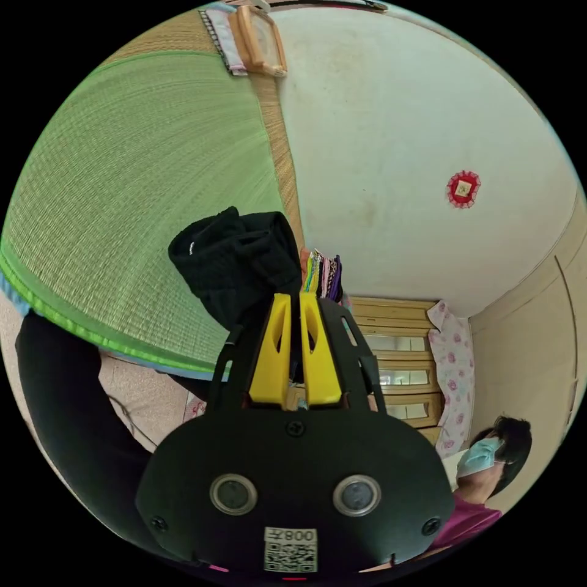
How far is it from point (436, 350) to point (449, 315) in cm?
84.4

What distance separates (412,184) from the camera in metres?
1.097

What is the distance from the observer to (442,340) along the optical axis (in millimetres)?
2509

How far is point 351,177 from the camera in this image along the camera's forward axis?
1201 mm

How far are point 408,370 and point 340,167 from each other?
3.175 meters

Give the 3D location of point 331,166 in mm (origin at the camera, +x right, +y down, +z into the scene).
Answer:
(294, -1101, 1156)

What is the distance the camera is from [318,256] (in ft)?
6.075

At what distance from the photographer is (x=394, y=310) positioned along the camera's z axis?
2920 millimetres

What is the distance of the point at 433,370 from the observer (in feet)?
7.788

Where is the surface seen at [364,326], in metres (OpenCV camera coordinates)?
(1.180, 0.455, 2.830)

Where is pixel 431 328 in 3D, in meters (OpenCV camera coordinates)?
(2.578, 0.536, 2.653)

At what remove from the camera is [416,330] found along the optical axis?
2.720m

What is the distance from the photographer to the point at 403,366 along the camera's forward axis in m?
2.575

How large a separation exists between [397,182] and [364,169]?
325 mm

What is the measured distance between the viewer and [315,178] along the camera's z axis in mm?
1286
